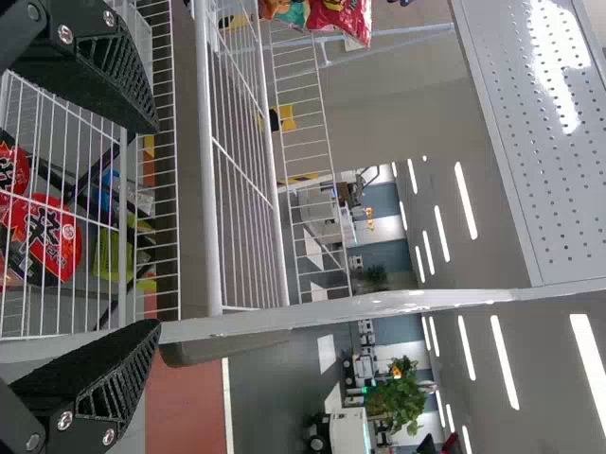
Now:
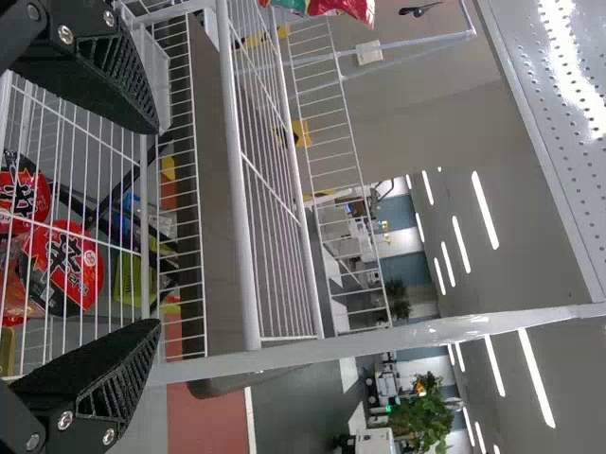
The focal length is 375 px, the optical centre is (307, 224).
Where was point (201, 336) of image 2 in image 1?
[175, 308]
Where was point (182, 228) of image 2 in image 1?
[160, 206]
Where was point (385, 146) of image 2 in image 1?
[369, 133]
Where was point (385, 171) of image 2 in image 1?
[368, 158]
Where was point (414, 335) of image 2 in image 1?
[358, 304]
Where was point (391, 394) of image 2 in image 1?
[367, 376]
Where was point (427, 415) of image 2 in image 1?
[401, 396]
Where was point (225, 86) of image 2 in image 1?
[199, 74]
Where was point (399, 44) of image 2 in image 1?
[386, 32]
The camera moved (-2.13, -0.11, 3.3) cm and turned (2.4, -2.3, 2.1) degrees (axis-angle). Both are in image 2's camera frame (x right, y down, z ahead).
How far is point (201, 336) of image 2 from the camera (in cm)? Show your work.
Same point in image 1: (175, 308)
Lens distortion: small
With the camera's turn undone = (175, 308) rotated by (-2.4, 2.3, -2.1) degrees = (194, 328)
Parallax in y = 328 - 336 = -8 px, too small to triangulate
Depth by eye ≈ 56.0 cm
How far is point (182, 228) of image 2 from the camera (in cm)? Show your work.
Same point in image 1: (160, 206)
Lens distortion: small
With the camera's turn undone = (160, 206) rotated by (-2.4, 2.3, -2.1) degrees = (177, 227)
Parallax in x = 177 - 182 = -5 px, too small to triangulate
Depth by eye ≈ 62.3 cm
